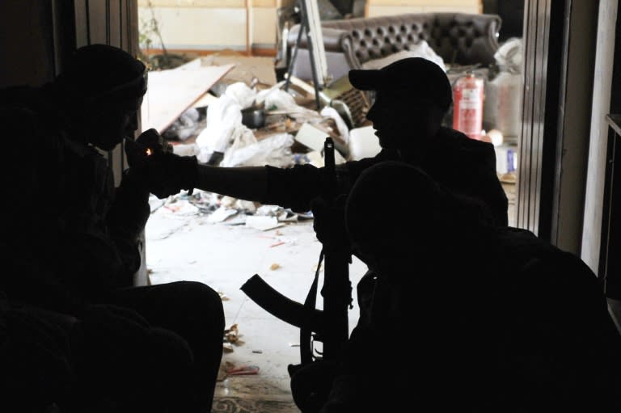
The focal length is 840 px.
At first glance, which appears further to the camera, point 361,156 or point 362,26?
point 362,26

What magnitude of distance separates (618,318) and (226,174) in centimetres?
140

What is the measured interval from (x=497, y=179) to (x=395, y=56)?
30.8 feet

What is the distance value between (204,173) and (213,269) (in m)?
2.98

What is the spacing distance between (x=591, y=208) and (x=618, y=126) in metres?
0.83

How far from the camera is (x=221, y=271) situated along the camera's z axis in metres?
5.54

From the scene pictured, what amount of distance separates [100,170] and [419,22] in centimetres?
1126

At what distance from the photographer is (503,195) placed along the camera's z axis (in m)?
2.44

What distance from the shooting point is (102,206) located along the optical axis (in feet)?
8.13

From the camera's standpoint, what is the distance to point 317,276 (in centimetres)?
244

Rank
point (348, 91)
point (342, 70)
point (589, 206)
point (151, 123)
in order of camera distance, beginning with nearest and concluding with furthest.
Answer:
point (589, 206)
point (151, 123)
point (348, 91)
point (342, 70)

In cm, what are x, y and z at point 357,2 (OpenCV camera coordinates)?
(88, -380, 1553)

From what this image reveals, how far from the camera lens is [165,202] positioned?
7.29m

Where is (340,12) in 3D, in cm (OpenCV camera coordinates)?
(55, -364, 1567)

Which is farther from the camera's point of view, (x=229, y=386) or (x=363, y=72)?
(x=229, y=386)

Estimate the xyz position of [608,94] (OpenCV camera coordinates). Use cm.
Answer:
(109, -41, 306)

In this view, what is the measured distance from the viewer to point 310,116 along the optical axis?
30.0 feet

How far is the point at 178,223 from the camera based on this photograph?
6832 mm

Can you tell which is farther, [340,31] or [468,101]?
[340,31]

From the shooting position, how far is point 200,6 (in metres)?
15.4

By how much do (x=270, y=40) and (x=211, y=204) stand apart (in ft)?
27.9

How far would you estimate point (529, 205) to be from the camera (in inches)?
174

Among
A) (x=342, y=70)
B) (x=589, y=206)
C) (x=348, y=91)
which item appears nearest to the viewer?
(x=589, y=206)
